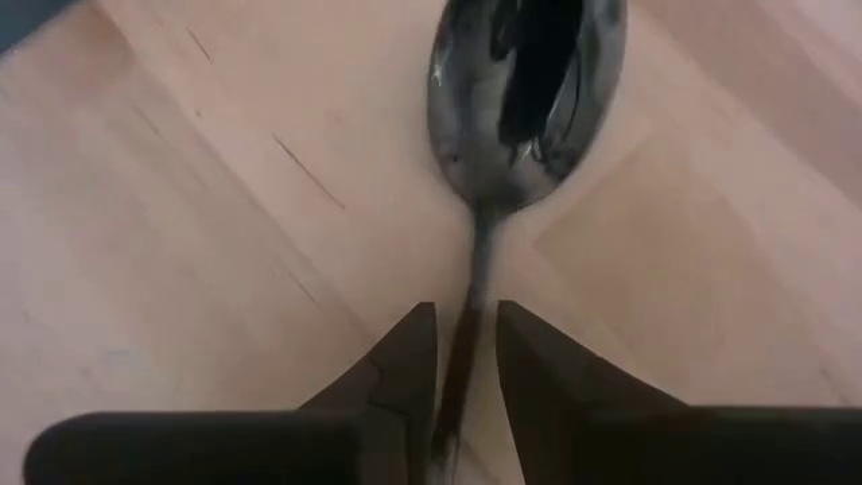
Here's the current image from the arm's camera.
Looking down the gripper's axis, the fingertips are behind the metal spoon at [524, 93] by 9 millimeters.
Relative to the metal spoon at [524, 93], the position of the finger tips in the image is lower.
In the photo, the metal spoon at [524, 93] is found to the right of the gripper.
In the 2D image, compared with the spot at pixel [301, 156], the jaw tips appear lower.
